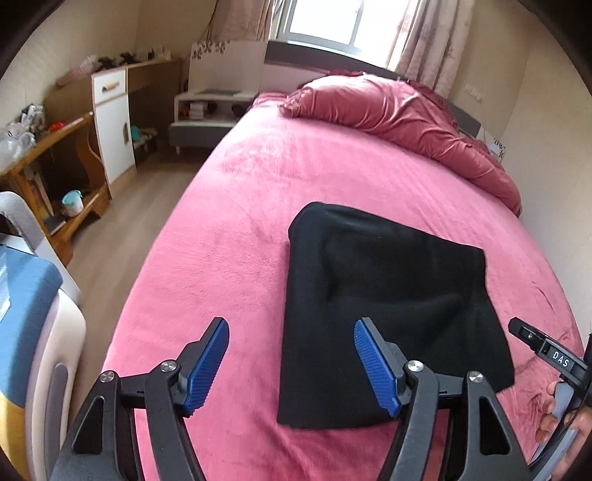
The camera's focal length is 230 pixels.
Q1. Of the two, the darker pink duvet at <400, 118> and the black pants at <389, 307>, which one is farther back?
A1. The darker pink duvet.

Q2. What's the depth of the pink bedsheet at <241, 207> in this frame, in mm?
A2. ~343 mm.

Q3. What depth does the camera see the wooden floor at <147, 207> at, in mm?
A3. ~961 mm.

Q4. Guess how far the surface at <197, 151> is from the lens. Give it in mm.
A4. ~1408 mm.

